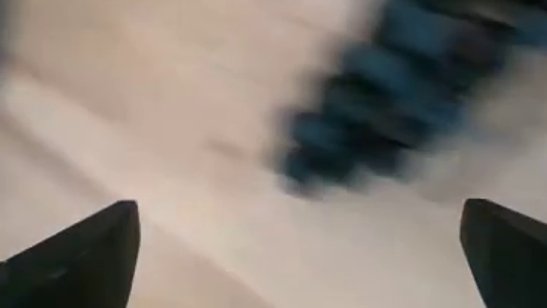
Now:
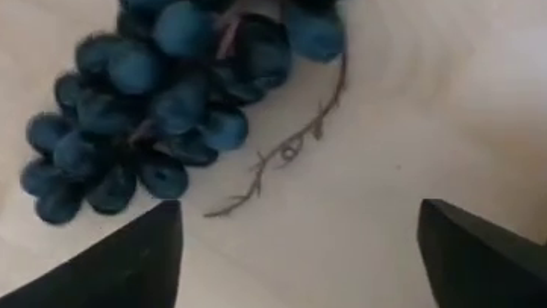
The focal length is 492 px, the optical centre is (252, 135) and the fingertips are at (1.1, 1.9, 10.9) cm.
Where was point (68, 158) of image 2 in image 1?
[316, 146]
